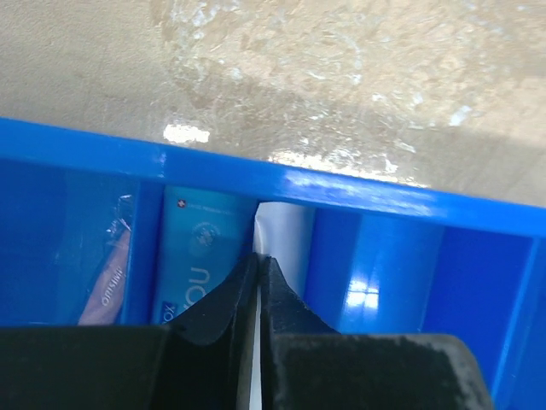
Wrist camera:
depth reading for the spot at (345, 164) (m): 0.19
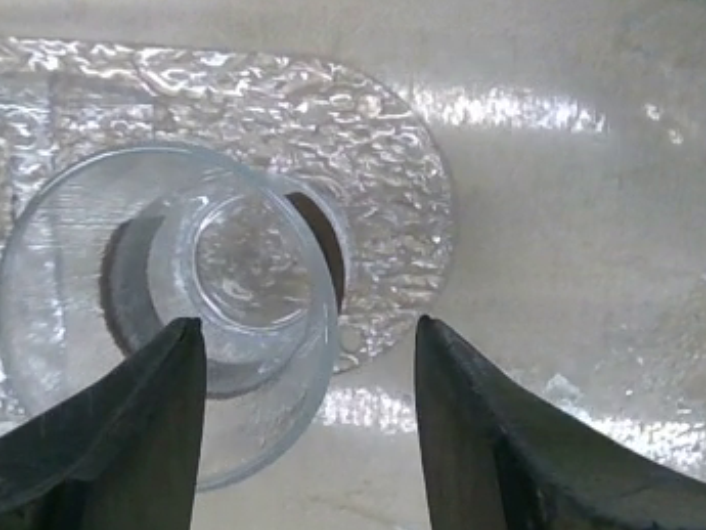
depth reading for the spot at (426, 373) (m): 0.14
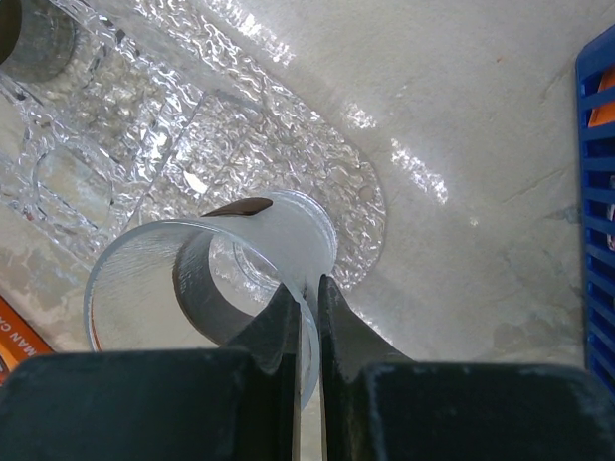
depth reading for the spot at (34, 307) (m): 0.28
